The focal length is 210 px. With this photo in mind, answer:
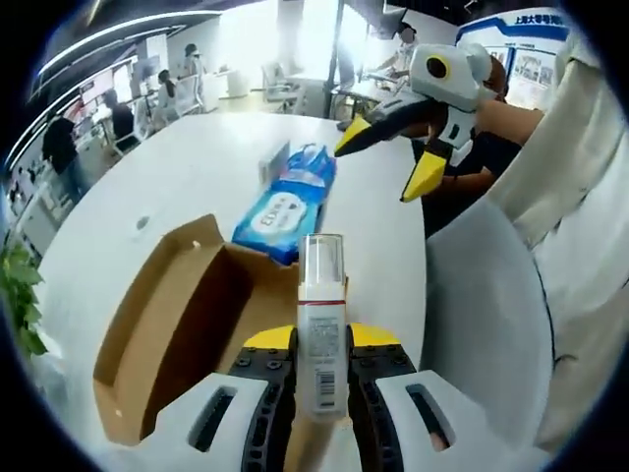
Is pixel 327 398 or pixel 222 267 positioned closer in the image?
pixel 327 398

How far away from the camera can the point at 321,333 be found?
0.103 metres

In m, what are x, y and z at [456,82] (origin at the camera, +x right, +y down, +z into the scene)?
(0.129, -0.146, 0.127)

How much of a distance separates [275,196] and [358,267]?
195mm

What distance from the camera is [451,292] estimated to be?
290 mm

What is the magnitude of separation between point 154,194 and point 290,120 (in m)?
0.565

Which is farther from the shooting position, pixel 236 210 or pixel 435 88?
pixel 236 210

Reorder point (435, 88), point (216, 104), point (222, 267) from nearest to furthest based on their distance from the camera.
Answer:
point (435, 88) < point (222, 267) < point (216, 104)

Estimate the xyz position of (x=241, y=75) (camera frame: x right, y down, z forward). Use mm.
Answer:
(-1807, -3535, 3359)

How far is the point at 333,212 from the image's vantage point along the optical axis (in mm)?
403

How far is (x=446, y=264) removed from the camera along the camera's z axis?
322 mm

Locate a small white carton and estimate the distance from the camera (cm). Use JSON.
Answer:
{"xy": [272, 162], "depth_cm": 41.8}

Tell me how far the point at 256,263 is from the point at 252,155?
40.3 cm

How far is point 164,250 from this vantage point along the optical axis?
27.4 centimetres

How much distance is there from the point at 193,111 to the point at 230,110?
1.111 metres

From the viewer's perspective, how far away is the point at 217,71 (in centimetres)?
299.2

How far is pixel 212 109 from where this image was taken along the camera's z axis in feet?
10.484

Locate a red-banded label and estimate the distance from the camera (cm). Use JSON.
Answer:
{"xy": [321, 334], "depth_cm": 10.3}

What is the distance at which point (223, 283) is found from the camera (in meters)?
0.233

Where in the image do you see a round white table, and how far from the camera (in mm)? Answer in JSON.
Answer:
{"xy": [167, 177], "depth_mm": 458}

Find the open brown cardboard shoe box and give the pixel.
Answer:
(167, 324)
